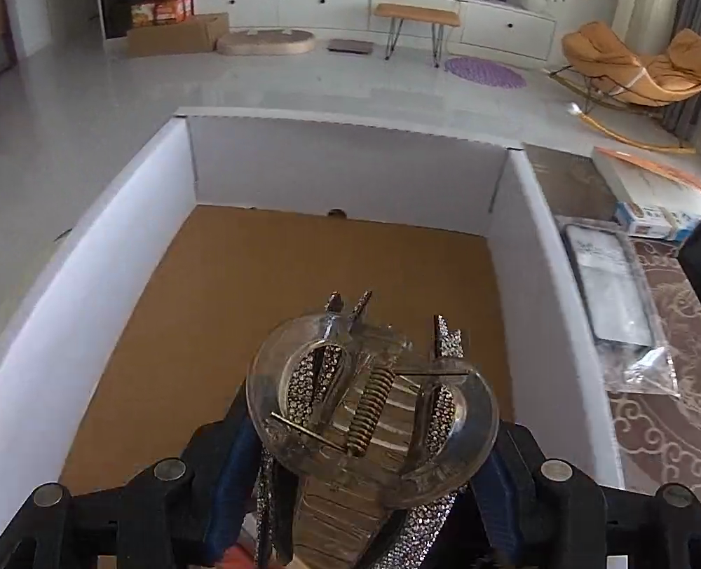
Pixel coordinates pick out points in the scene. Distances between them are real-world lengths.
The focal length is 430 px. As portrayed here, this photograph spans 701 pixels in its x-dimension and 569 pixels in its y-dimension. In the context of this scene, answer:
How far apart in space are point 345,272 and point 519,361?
0.534ft

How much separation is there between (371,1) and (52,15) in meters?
3.166

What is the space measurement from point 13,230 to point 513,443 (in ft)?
5.866

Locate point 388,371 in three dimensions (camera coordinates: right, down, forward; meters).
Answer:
(0.009, 0.020, 0.098)

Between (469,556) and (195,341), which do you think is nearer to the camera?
(469,556)

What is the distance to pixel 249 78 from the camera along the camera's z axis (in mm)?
2063

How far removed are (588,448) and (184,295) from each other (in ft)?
1.026

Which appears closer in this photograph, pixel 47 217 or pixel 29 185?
pixel 47 217

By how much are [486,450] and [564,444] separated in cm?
14.3

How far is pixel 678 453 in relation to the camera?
9.88 inches

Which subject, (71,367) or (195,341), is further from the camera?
(195,341)

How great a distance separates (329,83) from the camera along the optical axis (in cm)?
202.2

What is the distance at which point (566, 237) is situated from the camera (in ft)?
1.352

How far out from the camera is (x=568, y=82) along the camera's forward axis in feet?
6.797

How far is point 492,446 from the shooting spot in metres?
0.087

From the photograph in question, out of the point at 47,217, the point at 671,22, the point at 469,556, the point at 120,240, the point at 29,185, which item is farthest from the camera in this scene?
the point at 671,22

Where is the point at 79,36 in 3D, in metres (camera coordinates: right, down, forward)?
(-2.576, -2.329, 2.983)

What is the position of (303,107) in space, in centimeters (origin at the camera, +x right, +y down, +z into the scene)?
(-21.4, -80.2, 184.1)

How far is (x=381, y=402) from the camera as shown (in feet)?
0.307

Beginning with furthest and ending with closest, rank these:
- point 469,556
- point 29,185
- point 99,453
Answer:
point 29,185 > point 99,453 > point 469,556

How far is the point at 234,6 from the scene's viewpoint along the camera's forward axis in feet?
7.774

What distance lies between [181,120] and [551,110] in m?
2.184

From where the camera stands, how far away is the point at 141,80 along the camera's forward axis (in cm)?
212.2
